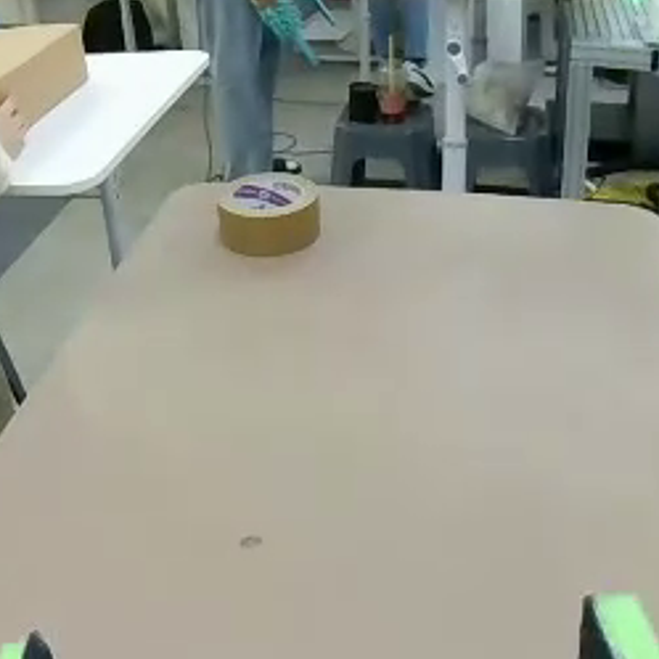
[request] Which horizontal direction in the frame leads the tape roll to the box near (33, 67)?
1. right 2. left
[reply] 2. left
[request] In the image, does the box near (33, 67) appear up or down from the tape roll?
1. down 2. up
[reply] 2. up
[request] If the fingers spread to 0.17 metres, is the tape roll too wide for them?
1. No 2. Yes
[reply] 1. No
